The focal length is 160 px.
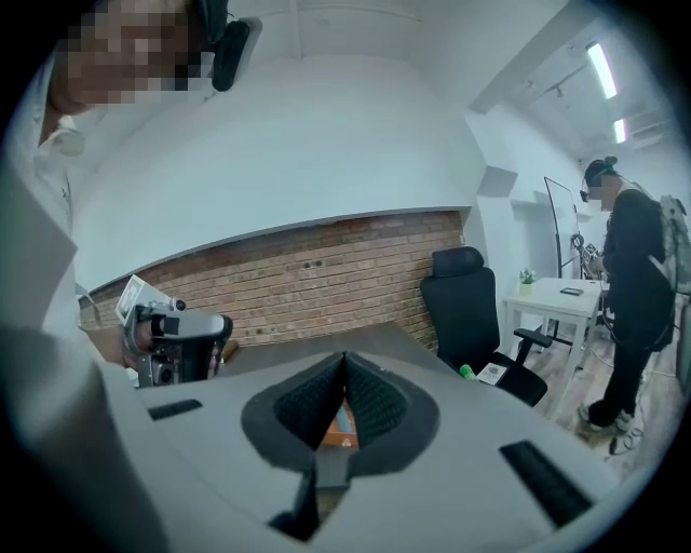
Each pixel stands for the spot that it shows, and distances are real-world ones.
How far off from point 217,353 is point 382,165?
1.037 meters

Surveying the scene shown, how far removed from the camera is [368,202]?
0.816m

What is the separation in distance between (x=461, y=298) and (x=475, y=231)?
1.544 ft

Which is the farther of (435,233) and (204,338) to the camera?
(435,233)

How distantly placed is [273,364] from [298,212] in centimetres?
76.0

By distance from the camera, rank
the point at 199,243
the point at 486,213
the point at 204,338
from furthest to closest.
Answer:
the point at 486,213
the point at 199,243
the point at 204,338

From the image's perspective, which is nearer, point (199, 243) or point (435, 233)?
point (199, 243)

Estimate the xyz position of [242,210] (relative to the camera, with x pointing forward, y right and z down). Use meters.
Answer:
(0.752, -0.545, -0.337)

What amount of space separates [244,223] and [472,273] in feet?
4.355

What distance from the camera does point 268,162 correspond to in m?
0.751

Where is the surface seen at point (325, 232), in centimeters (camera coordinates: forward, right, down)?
(93.3, -11.3, -23.7)

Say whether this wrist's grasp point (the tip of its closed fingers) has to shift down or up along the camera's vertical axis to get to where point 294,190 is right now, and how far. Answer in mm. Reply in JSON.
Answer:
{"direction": "up", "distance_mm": 484}

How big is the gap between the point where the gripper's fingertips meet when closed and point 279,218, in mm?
816

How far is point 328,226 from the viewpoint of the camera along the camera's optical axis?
3.058 ft

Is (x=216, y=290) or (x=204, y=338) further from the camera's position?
(x=216, y=290)

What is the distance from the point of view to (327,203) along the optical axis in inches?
31.33

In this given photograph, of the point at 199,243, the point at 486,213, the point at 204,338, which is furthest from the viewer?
the point at 486,213

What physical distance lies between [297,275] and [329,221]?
1.185ft

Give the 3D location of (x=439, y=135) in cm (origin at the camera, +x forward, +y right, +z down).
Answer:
(83.8, 66.6, -96.5)

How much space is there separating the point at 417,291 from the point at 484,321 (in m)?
0.458

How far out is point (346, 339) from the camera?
0.846 meters

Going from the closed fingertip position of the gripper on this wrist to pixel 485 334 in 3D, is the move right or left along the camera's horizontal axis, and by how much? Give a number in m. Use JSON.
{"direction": "right", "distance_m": 0.851}

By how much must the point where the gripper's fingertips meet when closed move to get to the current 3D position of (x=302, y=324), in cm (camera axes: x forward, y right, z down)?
(83.6, -24.7, 25.7)

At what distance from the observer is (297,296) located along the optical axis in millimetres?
935

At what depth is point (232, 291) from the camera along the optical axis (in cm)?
89.6

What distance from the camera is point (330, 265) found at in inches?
37.20

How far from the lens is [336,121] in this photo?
0.774 m
